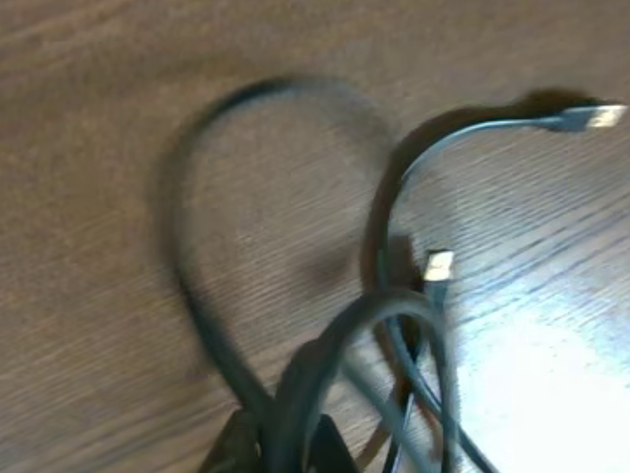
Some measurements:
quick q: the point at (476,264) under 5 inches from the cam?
nope

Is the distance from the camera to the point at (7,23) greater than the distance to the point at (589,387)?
nope

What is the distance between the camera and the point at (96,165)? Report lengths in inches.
Roughly 8.1 inches from the viewpoint.

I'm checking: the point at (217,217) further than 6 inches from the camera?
yep

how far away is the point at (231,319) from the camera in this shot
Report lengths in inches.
The point at (231,319) sits about 8.9 inches away.

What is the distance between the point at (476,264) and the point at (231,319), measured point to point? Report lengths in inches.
Just about 4.4 inches.

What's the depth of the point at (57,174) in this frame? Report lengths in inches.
Maybe 8.0 inches.

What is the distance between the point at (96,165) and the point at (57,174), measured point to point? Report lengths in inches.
Roughly 0.5 inches.

